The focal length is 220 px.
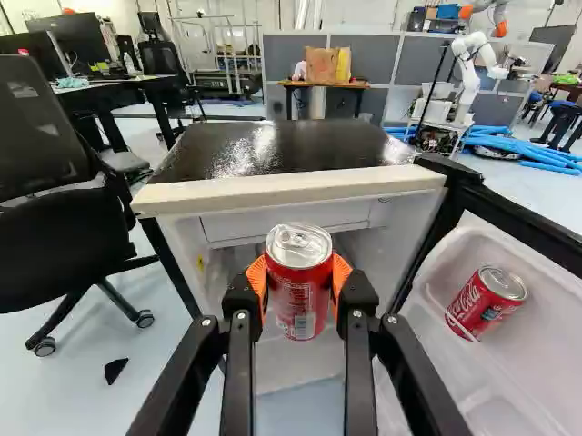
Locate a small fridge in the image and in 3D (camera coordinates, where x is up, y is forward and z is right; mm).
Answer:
[291, 150], at (141, 400, -15)

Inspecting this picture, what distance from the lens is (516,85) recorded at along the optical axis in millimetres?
2658

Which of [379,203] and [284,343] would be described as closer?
[379,203]

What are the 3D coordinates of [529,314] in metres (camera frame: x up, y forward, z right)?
(-0.104, 0.249, 0.273)

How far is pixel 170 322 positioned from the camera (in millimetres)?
944

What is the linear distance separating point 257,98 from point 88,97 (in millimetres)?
4968

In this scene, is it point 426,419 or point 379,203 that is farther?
point 379,203

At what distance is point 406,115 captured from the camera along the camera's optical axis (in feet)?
9.913

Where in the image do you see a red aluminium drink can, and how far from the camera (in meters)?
(298,283), 0.164 meters

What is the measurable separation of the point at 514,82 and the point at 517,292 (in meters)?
3.920

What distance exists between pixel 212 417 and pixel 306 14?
4207 millimetres

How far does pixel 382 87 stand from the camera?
9.265ft

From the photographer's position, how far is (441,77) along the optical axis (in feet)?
8.339

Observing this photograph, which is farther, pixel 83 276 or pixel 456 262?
pixel 83 276

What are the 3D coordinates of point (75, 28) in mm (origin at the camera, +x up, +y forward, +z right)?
(1450, 1481, -1638)

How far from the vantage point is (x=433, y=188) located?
33.2cm

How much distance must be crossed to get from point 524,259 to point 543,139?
13.600 ft

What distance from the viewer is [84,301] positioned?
1.012 metres

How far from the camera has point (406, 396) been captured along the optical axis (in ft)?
0.317
